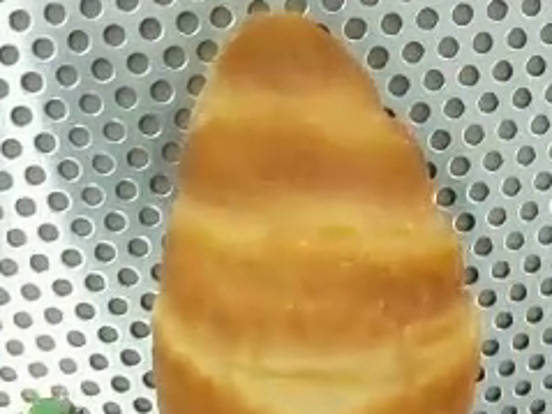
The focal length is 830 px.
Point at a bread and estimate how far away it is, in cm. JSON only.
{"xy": [315, 315], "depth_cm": 14.9}
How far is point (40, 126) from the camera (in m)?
0.179
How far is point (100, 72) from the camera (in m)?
0.179
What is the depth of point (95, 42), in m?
0.175
